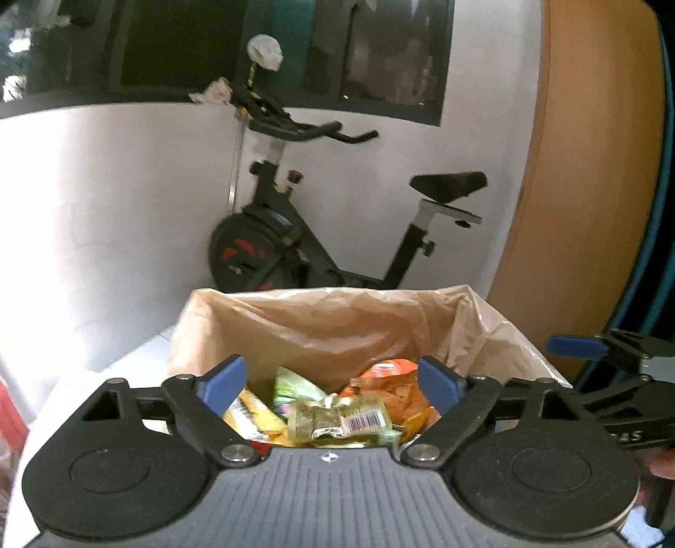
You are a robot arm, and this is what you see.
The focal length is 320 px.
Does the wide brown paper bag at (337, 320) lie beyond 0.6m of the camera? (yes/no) no
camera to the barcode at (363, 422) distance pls 24.3cm
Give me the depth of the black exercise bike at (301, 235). 112.4cm
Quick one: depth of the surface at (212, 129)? 120.4cm
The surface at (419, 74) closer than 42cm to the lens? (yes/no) no
